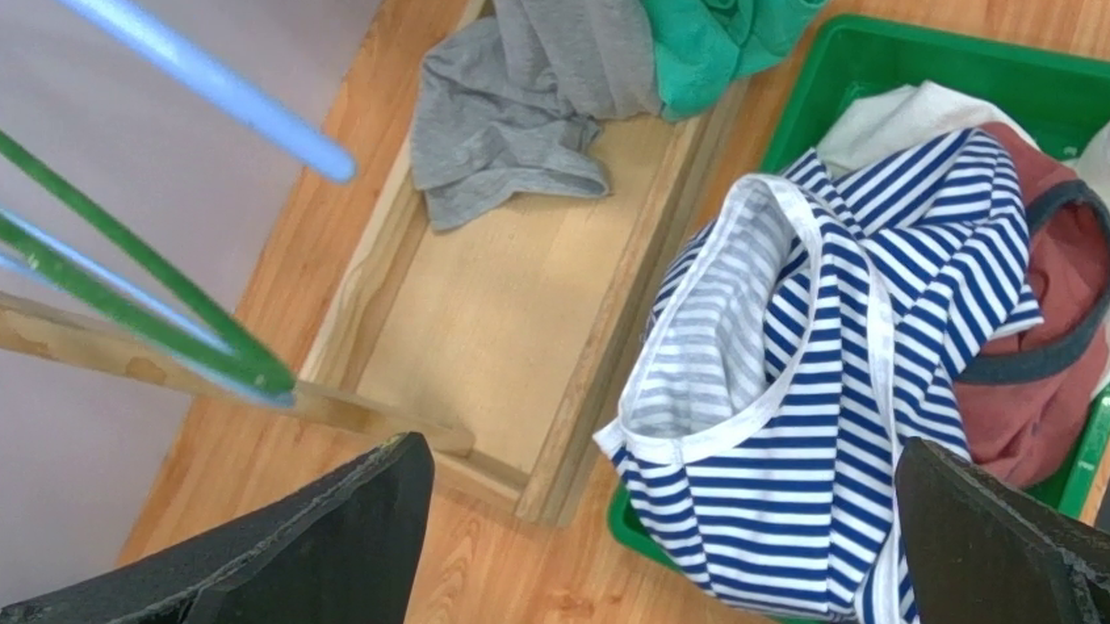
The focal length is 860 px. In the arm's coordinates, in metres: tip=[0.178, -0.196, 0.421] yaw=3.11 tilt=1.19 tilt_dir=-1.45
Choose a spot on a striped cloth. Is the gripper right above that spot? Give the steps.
Striped cloth: pixel (840, 294)
Spot straight below the gripper: (868, 551)
Gap right in the picture: about -0.006 m
Gap up in the picture: about 0.115 m
Picture right, in the arm's axes = (cos(yaw), sin(yaw)) = (cos(3.11), sin(3.11)) = (-1.000, 0.032)
Picture up, in the arm's axes = (-sin(yaw), cos(yaw)) = (-0.032, -1.000)
Move = gap right * picture right + gap up * picture up = -0.006 * (-1.000, 0.032) + 0.115 * (-0.032, -1.000) = (0.002, -0.115) m
Goal = tip + move = (0.178, -0.196) + (0.002, -0.115) = (0.180, -0.311) m
Length of the move = sqrt(0.002^2 + (-0.115)^2) = 0.115 m
Lined up (within 0.02 m)? 0.115 >= 0.02, so no
